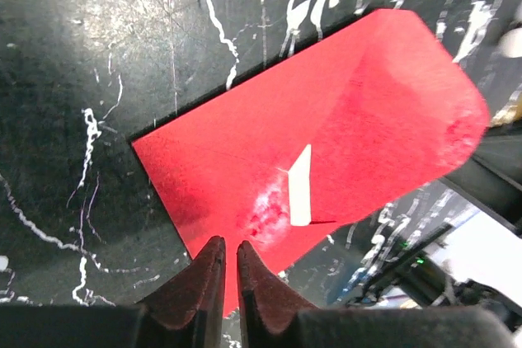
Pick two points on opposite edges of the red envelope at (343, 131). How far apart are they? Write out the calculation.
Physical size ≈ 15.7 cm
Opposite edges: (174, 224), (459, 69)
Apparent size = √((459 - 174)² + (224 - 69)²) = 324 px
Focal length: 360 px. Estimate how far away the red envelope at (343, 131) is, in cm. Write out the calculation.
Distance from the camera = focal length × physical size / apparent size = 360 × 15.7 / 324 = 17.4 cm
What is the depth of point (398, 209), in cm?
33.9
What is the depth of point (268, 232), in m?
0.204
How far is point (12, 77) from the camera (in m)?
0.085
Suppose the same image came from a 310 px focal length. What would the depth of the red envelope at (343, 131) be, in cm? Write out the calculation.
Distance from the camera = focal length × physical size / apparent size = 310 × 15.7 / 324 = 15.0 cm
